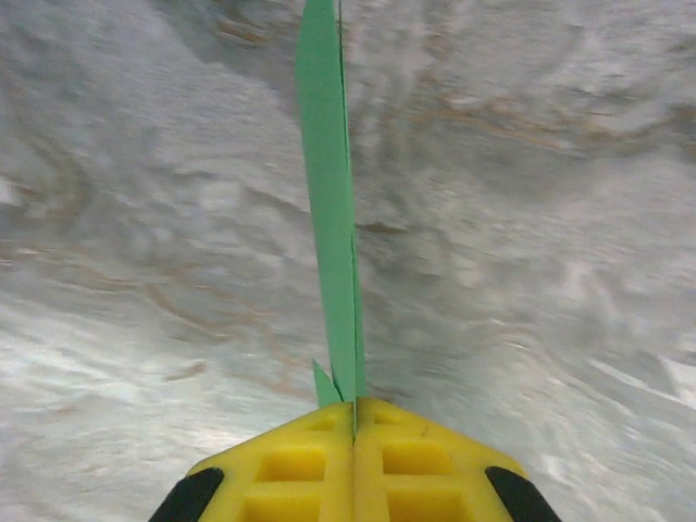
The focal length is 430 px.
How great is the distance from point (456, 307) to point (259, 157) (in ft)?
0.388

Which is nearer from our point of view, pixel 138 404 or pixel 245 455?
pixel 245 455

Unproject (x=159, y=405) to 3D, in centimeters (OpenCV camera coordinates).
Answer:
(-10.1, 7.6, 22.3)

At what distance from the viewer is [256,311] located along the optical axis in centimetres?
21.1

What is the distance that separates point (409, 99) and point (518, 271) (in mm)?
92

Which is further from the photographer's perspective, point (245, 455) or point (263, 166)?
point (263, 166)

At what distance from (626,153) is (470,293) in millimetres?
88

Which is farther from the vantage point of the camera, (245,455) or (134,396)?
(134,396)

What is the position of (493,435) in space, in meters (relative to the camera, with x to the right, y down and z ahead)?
(0.066, 0.080, 0.193)

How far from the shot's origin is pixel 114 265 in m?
0.225

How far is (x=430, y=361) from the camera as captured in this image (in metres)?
0.197

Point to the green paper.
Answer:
(332, 216)

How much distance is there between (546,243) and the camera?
186 millimetres

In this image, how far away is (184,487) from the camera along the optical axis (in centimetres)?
6.0

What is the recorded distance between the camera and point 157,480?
22.5cm

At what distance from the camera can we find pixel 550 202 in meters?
0.185

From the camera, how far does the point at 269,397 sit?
212 millimetres
